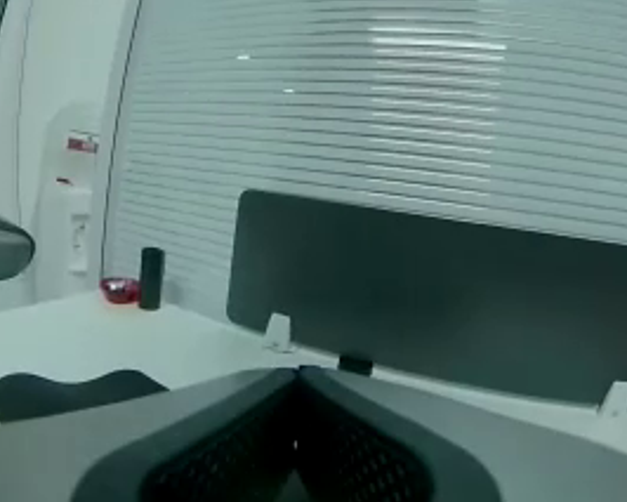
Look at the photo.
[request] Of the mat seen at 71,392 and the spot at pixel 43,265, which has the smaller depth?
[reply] The mat seen at 71,392
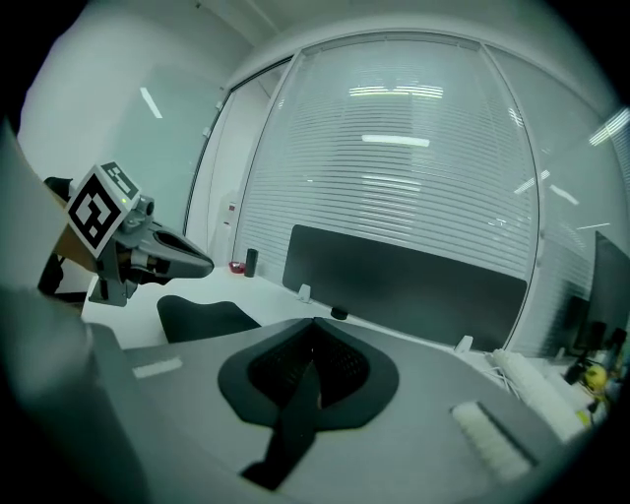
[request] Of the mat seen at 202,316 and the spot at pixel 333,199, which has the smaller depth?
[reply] The mat seen at 202,316
